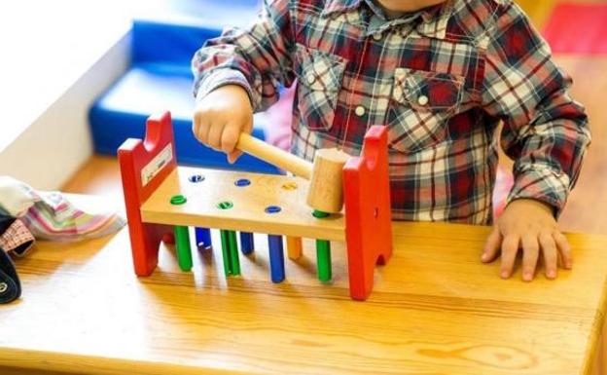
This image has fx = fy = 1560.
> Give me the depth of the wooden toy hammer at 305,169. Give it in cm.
137.5 centimetres.
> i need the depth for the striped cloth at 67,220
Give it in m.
1.512 metres.
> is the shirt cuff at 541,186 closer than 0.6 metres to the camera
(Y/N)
N.
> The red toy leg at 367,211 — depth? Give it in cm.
134.9 centimetres.
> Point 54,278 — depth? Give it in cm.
145.2 centimetres.
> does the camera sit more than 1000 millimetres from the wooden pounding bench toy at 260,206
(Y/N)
Y.
